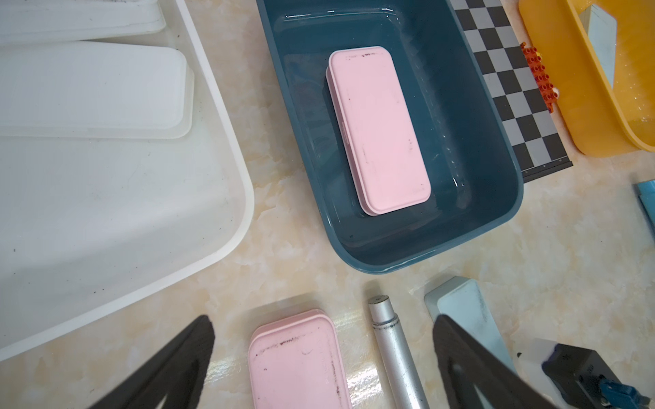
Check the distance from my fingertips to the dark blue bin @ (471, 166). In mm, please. ~312 mm
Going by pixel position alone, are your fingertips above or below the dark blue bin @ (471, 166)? below
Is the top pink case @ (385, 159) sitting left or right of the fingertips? right
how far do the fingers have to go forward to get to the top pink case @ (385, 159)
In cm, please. ~19.8 cm
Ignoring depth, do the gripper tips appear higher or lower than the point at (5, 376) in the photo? higher
